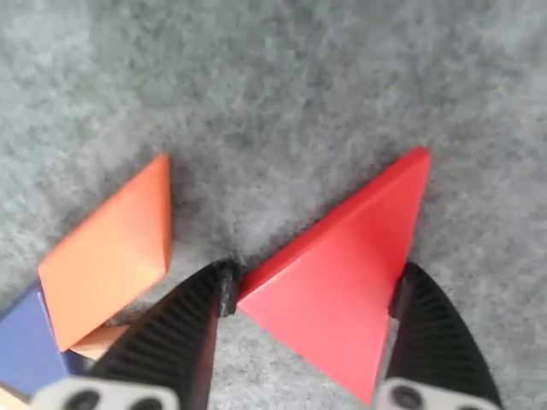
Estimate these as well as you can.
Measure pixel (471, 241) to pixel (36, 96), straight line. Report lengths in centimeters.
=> 12.0
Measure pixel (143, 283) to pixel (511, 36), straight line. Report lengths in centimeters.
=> 10.7
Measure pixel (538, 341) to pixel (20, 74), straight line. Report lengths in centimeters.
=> 17.2
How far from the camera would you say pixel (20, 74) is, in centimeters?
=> 9.0
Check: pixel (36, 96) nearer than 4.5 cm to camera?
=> no
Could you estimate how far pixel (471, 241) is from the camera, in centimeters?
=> 11.0
